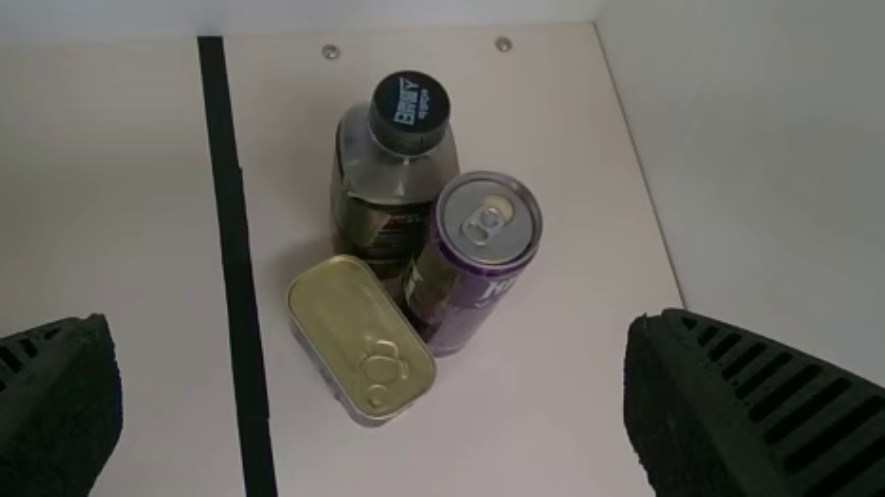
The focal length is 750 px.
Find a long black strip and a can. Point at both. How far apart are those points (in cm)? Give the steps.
Long black strip: at (220, 126), depth ~ 53.2 cm
Can: at (486, 220), depth ~ 36.8 cm
Gap in the image plane ~ 19.4 cm
Depth gap = 53.2 - 36.8 = 16.4 cm
Distance = sqrt(gap in the image plane**2 + depth gap**2) = sqrt(19.4**2 + 16.4**2) = 25.4 cm
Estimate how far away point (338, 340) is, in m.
0.440
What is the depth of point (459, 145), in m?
0.560
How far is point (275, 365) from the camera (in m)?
0.475
